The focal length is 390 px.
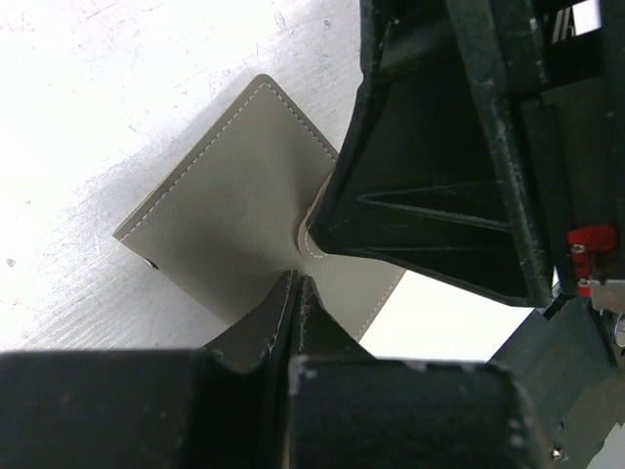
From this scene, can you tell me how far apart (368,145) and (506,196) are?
3.9cm

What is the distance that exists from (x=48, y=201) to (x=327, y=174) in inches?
3.86

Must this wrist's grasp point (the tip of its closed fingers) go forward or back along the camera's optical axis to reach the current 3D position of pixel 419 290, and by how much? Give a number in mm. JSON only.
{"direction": "forward", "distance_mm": 51}

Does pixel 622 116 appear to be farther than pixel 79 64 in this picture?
No

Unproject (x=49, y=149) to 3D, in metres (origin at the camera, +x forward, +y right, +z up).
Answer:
(0.123, -0.085, 0.029)

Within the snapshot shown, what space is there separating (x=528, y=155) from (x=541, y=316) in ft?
0.76

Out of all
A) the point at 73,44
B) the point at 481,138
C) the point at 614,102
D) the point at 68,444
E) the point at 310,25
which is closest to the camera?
the point at 68,444

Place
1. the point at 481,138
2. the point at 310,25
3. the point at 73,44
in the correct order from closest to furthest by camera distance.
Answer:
the point at 481,138, the point at 73,44, the point at 310,25

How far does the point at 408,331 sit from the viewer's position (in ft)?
0.66

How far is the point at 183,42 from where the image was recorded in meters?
0.14

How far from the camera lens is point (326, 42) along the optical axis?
0.16 metres

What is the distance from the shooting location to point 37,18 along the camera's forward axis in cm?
11.8

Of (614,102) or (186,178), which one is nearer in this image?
(614,102)

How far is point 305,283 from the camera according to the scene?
12.9 cm

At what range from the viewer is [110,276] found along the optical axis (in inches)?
5.34

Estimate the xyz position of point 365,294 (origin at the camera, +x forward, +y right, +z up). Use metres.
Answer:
(0.168, 0.024, -0.024)

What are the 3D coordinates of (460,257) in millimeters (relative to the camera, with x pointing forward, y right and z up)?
(106, 41, -5)

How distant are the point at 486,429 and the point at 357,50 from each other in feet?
0.56

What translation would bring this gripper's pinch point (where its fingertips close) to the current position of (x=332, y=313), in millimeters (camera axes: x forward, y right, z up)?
(13, 14, -14)

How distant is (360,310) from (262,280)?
0.05m

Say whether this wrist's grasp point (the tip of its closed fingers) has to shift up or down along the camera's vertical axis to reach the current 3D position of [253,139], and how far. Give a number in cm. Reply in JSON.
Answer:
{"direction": "up", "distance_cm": 5.3}

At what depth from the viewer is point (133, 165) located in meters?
0.14

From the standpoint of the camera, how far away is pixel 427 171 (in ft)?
0.31

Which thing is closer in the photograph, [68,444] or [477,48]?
[68,444]

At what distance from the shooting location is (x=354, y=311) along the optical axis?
16.7 centimetres

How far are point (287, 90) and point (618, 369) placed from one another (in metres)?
0.33

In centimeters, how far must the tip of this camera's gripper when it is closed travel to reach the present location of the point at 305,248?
1.4
